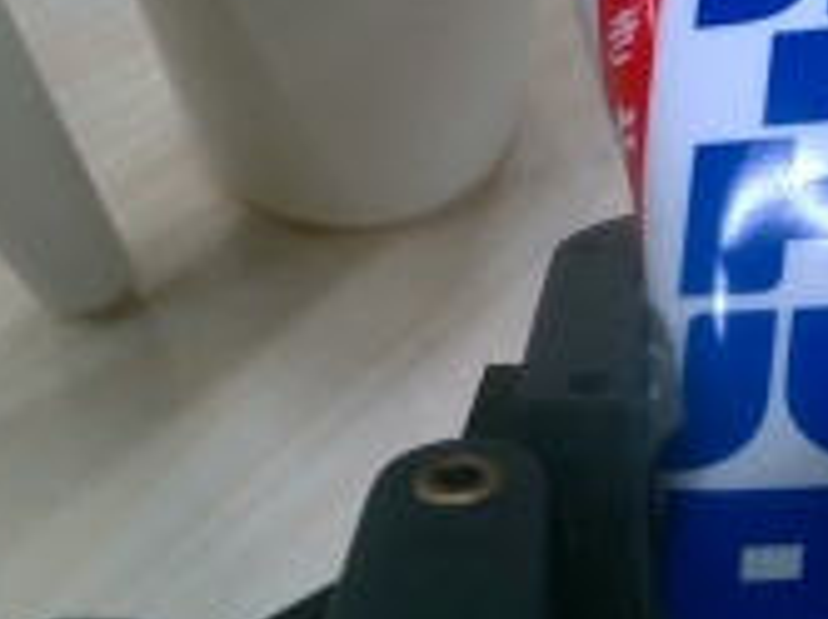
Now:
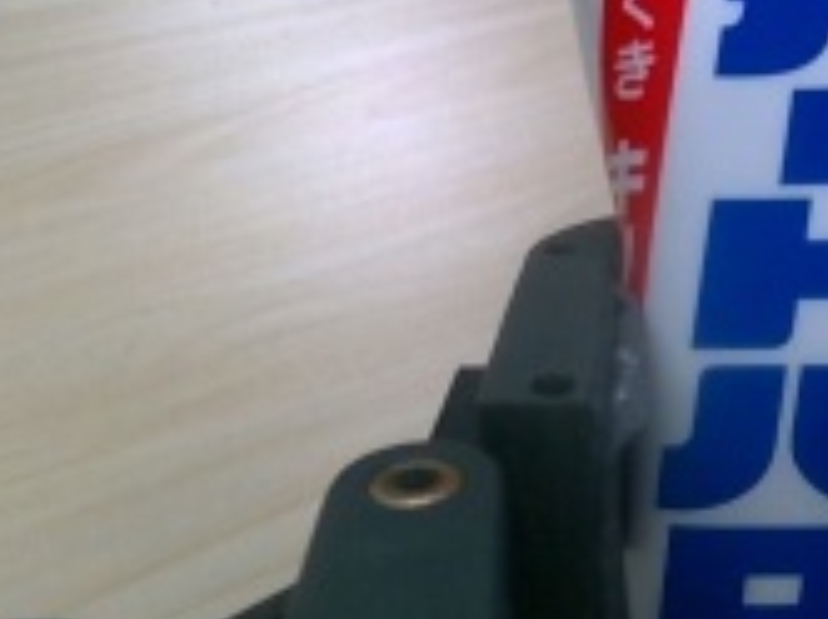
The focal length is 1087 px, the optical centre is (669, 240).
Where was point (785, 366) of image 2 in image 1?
moved
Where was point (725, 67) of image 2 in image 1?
moved
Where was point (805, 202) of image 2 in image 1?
moved
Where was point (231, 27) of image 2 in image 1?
out of view
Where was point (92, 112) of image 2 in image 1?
out of view
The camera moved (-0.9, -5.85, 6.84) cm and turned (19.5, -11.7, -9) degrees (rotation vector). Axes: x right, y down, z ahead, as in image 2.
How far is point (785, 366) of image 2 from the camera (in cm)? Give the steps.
Match in image 1: it moved, so can't triangulate
Depth ≈ 8.5 cm
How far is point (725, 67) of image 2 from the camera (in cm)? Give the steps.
Match in image 1: it moved, so can't triangulate
Depth ≈ 8.0 cm
